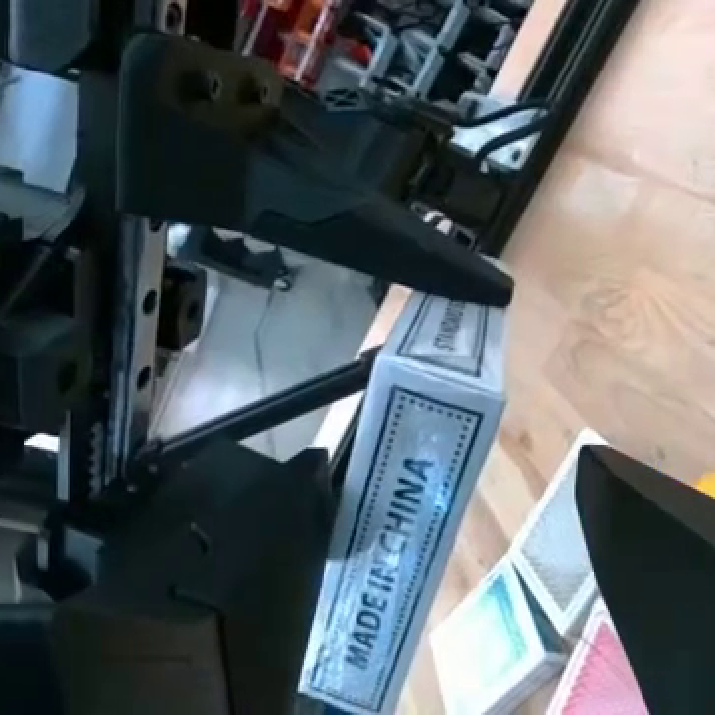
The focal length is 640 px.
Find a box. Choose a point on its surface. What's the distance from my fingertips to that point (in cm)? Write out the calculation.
Where the fingertips would meet: at (452, 472), depth: about 10.9 cm
Box: at (408, 499), depth: about 9.6 cm
Forward = object depth - fingertip depth = 9.6 - 10.9 = -1.3 cm
Right of the fingertips: about -0.8 cm
Down from the fingertips: about 0.2 cm
Distance = sqrt(forward^2 + right^2 + down^2) = sqrt((-1.3)^2 + (-0.8)^2 + 0.2^2) = 1.5 cm
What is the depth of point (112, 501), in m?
0.16
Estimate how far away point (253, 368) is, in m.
4.13
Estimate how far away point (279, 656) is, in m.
0.07
